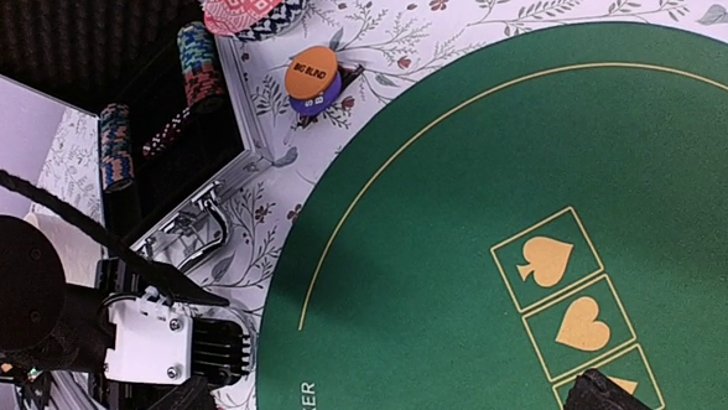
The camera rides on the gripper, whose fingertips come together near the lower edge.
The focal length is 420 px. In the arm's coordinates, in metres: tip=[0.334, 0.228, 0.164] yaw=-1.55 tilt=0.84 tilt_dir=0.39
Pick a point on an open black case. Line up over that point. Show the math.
Open black case: at (88, 4)
Spot straight below the gripper: (493, 353)
Error right in the picture ≈ -0.323 m
Error up in the picture ≈ 0.302 m
Picture right, in the arm's axes = (cos(yaw), sin(yaw)) = (cos(-1.55), sin(-1.55)) = (0.021, -1.000)
Picture up, in the arm's axes = (-sin(yaw), cos(yaw)) = (1.000, 0.021)
Move = error right × picture right + error up × picture up = -0.323 × (0.021, -1.000) + 0.302 × (1.000, 0.021) = (0.295, 0.329) m
Target = tip + move = (0.334, 0.228) + (0.295, 0.329) = (0.629, 0.557) m
Length of the move = √(0.295² + 0.329²) = 0.442 m
Lined up before the move (within 0.02 m)? 0.442 ≥ 0.02, so no
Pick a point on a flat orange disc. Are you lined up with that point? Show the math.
Flat orange disc: at (311, 76)
Spot straight below the gripper: (493, 353)
Error right in the picture ≈ -0.118 m
Error up in the picture ≈ 0.205 m
Picture right, in the arm's axes = (cos(yaw), sin(yaw)) = (cos(-1.55), sin(-1.55)) = (0.021, -1.000)
Picture up, in the arm's axes = (-sin(yaw), cos(yaw)) = (1.000, 0.021)
Move = error right × picture right + error up × picture up = -0.118 × (0.021, -1.000) + 0.205 × (1.000, 0.021) = (0.203, 0.122) m
Target = tip + move = (0.334, 0.228) + (0.203, 0.122) = (0.537, 0.350) m
Length of the move = √(0.203² + 0.122²) = 0.237 m
Lined up (within 0.02 m)? 0.237 ≥ 0.02, so no
